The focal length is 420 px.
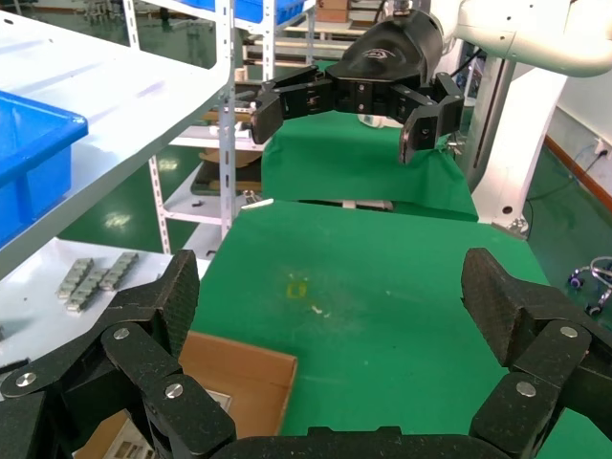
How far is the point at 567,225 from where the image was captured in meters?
2.65

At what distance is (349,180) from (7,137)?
110.3cm

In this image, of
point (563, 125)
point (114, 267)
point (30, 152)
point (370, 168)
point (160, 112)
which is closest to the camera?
point (30, 152)

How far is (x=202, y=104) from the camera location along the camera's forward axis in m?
0.60

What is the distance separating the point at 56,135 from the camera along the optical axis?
0.34 m

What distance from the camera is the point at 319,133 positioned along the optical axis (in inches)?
53.73

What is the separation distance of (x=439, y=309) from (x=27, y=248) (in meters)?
0.57

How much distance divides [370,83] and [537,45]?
0.34 m

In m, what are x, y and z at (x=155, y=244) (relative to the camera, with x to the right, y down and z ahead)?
(-0.777, 0.076, 2.130)

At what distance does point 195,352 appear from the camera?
0.53m

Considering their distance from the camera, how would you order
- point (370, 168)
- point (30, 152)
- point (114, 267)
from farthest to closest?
point (370, 168), point (114, 267), point (30, 152)

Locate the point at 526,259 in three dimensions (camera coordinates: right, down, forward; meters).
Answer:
(0.424, 0.058, 0.802)

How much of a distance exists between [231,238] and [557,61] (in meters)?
0.58

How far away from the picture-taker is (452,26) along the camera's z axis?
522 mm

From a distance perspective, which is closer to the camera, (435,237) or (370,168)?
(435,237)

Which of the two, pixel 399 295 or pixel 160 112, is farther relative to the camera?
pixel 399 295

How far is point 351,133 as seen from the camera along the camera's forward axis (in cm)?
138.4

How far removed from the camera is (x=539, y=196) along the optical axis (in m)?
2.97

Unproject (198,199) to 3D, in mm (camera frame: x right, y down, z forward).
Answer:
(-484, -135, 1866)

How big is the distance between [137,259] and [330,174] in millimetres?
702

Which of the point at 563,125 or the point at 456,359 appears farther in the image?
the point at 563,125

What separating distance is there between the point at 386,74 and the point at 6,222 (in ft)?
1.01

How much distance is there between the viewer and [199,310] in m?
0.64
